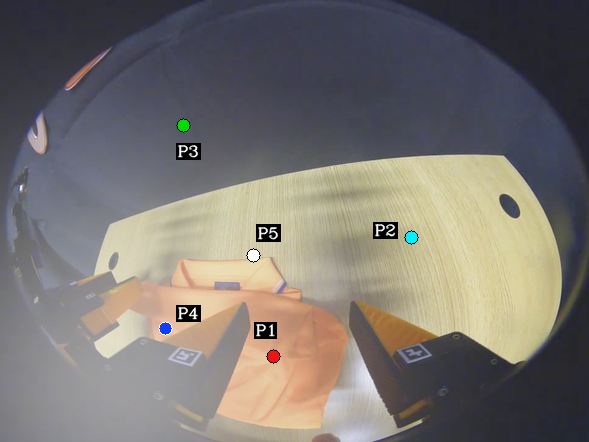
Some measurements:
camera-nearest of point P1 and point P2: Point P1.
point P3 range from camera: 0.20 meters.
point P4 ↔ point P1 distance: 0.17 meters.
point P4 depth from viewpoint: 0.20 meters.
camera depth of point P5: 0.26 meters.
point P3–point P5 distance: 0.22 meters.
